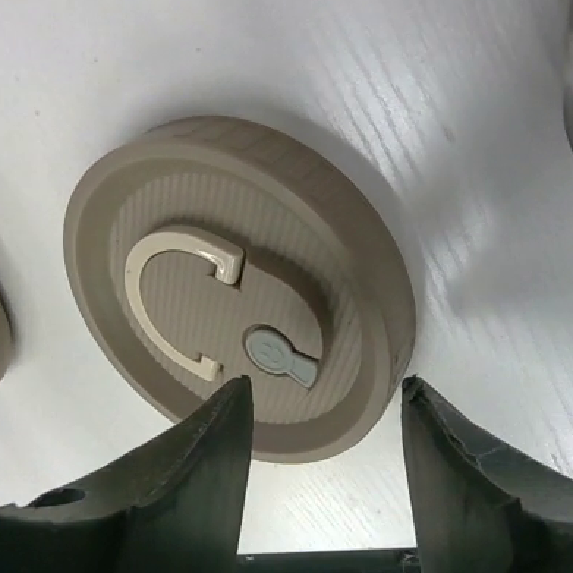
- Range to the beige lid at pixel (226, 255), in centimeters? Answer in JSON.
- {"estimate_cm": 15.8}
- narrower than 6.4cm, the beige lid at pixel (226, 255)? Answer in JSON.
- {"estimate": false}
